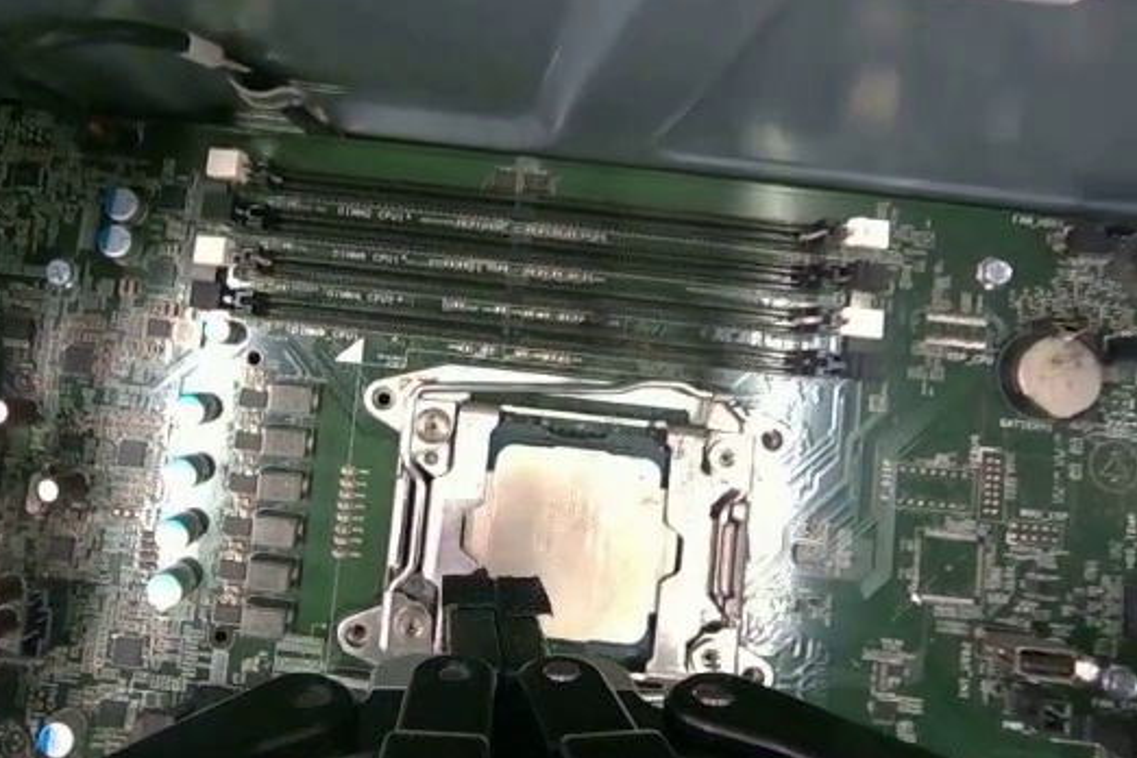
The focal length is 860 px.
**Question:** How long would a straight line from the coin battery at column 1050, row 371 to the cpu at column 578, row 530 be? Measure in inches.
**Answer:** ~4.8 inches

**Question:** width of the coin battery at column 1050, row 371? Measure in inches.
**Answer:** ~0.9 inches

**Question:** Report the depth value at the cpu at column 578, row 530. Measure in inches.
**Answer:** ~7.9 inches

